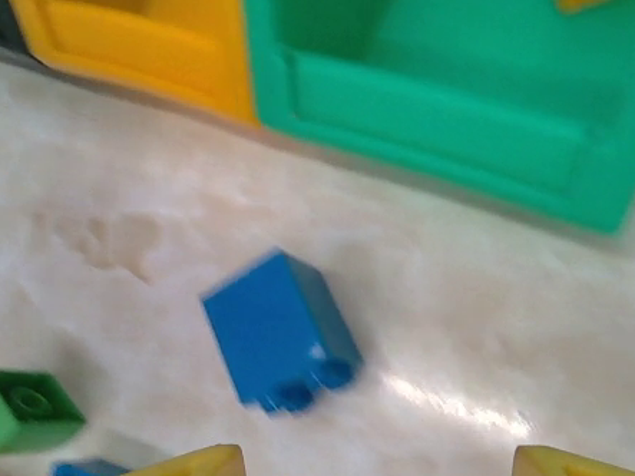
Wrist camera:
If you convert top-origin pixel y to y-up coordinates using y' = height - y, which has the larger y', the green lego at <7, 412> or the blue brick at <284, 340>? the blue brick
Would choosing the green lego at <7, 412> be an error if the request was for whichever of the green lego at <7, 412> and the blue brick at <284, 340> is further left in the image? no
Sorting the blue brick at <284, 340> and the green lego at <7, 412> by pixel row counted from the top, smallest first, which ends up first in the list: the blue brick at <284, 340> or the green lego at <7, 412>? the blue brick
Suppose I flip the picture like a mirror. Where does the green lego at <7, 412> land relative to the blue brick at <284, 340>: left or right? right
